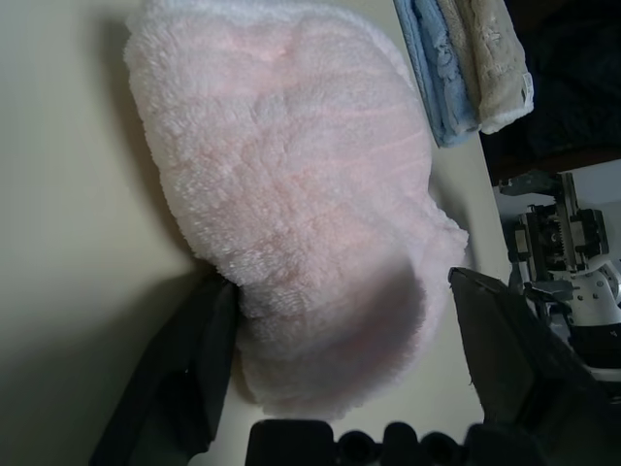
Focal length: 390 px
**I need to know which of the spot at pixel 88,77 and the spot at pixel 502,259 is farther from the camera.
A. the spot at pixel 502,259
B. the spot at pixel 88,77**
A

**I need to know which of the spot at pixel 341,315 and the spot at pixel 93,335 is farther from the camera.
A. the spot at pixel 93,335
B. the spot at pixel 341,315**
B

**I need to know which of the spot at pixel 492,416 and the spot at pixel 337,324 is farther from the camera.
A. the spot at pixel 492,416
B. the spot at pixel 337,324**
B

